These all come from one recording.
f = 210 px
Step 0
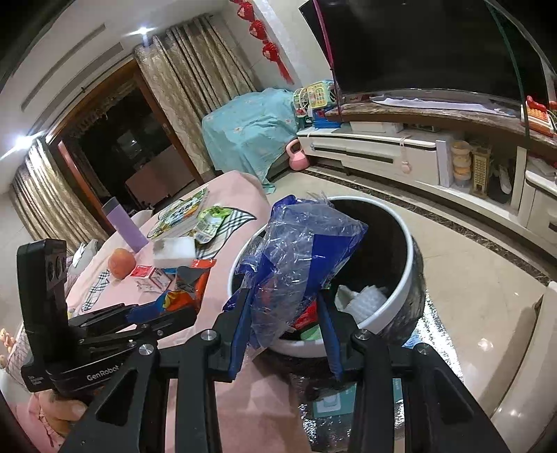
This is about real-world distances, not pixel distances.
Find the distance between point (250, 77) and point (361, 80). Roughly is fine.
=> 181 cm
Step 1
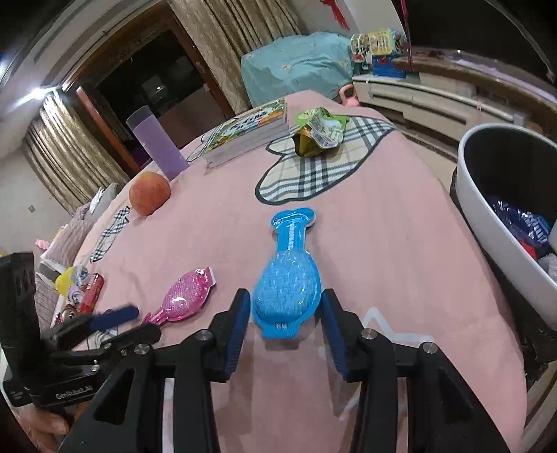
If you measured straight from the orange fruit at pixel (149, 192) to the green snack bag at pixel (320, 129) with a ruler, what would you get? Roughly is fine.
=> 33 cm
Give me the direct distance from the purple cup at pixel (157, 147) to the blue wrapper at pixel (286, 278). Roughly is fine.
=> 45 cm
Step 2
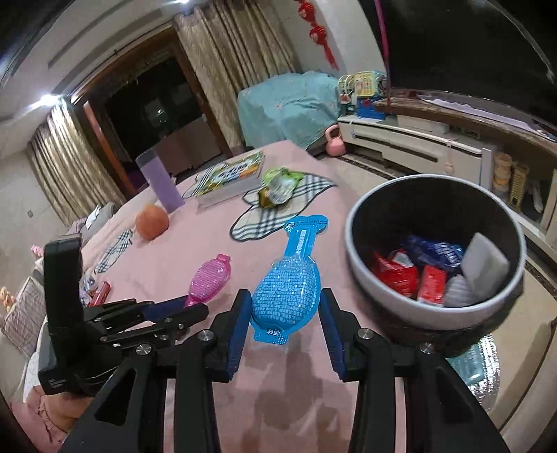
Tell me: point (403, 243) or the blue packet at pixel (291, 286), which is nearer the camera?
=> The blue packet at pixel (291, 286)
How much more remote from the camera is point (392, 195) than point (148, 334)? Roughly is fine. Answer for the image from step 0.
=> 90 cm
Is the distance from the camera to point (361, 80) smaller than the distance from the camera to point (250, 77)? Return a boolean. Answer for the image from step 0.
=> True
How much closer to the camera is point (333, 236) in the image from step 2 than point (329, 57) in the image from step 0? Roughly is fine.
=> 58 cm
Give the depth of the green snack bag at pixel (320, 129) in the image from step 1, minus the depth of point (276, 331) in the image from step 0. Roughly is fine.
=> 12 cm
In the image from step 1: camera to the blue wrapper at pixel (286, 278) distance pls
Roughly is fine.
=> 12 cm
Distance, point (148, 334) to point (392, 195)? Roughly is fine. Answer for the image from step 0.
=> 116 cm
